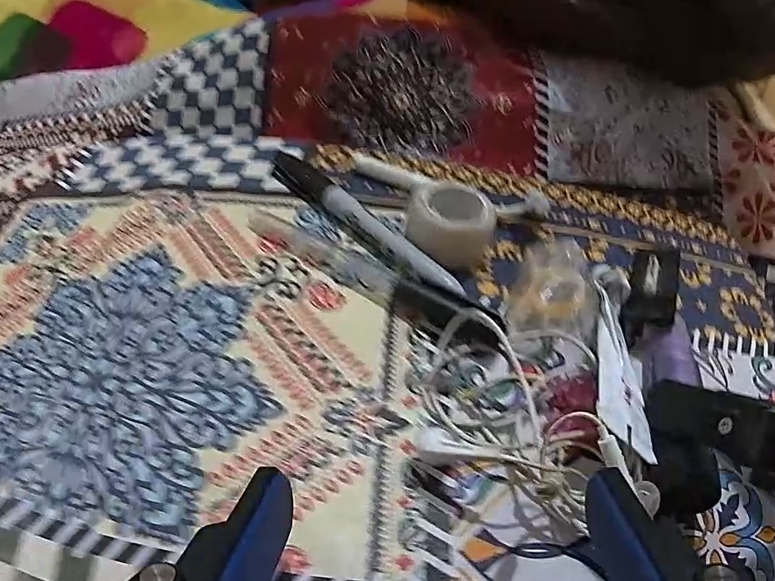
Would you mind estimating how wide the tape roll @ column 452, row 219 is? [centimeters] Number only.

3.8

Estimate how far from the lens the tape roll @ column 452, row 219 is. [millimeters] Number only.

219

